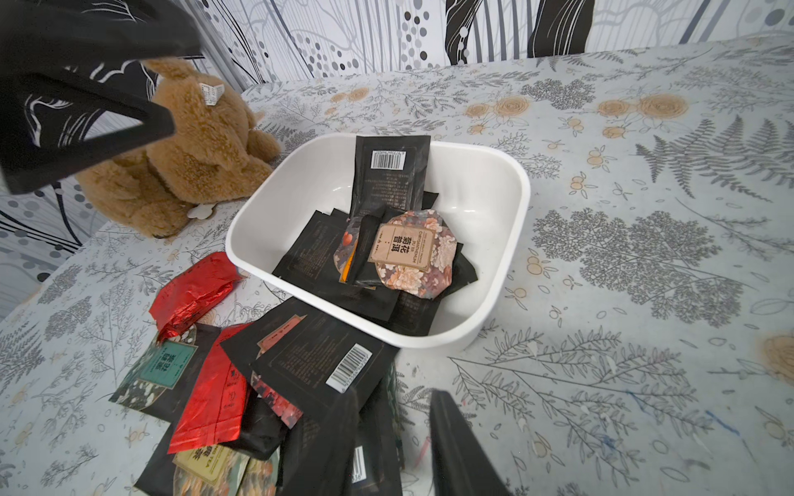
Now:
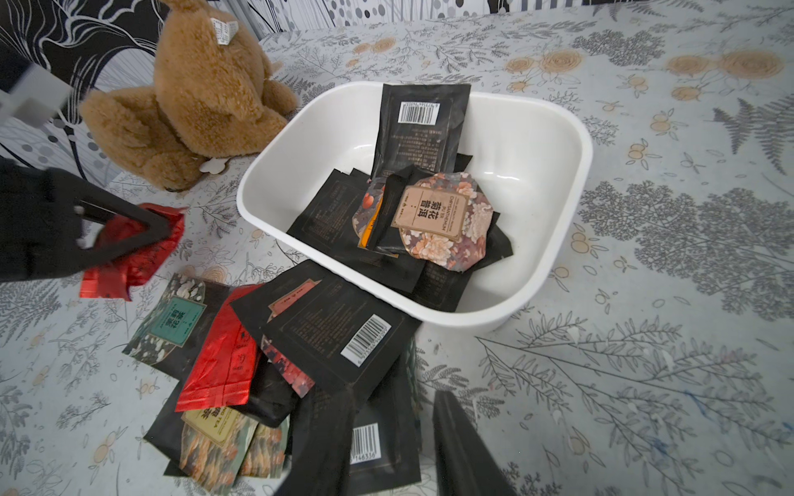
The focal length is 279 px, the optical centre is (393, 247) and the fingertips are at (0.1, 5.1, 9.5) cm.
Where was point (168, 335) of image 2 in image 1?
[158, 379]
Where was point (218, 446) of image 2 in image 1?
[211, 485]
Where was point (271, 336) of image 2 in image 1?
[260, 371]
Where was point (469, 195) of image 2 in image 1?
[435, 229]
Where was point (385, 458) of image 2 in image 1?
[370, 478]
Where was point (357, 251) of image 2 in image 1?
[338, 285]
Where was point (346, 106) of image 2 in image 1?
[324, 154]
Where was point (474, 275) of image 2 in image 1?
[444, 300]
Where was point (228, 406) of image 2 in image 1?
[219, 444]
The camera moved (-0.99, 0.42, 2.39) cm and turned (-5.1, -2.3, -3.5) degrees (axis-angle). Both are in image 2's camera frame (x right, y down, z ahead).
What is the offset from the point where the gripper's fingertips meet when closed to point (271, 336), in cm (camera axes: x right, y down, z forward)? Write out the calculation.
Same point in image 1: (260, 371)
Lens distortion: small
With the camera's turn undone = (260, 371) rotated by (5.1, 2.3, 3.5) degrees = (271, 333)
Shift in y = 333 - 336 = -3 px, too small to triangulate
Depth ~ 19.0 cm
Right of the camera ~ -8.3 cm
Down from the camera ~ 5.6 cm
From the fingertips = (right, down, depth) - fingertips = (-8.3, 5.6, 19.0) - (0.1, 5.1, 9.5) = (-8.4, 0.5, 9.5) cm
Between the fingers? no
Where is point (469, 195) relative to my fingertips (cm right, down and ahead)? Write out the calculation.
Same point in image 1: (435, 229)
Lens distortion: small
With the camera's turn undone = (435, 229) rotated by (5.1, 2.3, 3.5) degrees = (449, 207)
Shift in x = 449 - 469 = -20 px
Pixels from centre = 449 - 393 = 56 px
Depth = (focal length * move right - pixels from centre * move ahead) / shift = (279 * (-0.99) - 56 * 2.39) / (-20) = (-276.21 - 133.84) / (-20) = -410.05 / (-20) = 20.5 cm
Right of the camera ~ 5.6 cm
Down from the camera ~ -3.6 cm
From the fingertips = (right, down, depth) - fingertips = (5.6, -3.6, 20.5) - (0.1, 5.1, 9.5) = (5.5, -8.7, 11.0) cm
Between the fingers? no
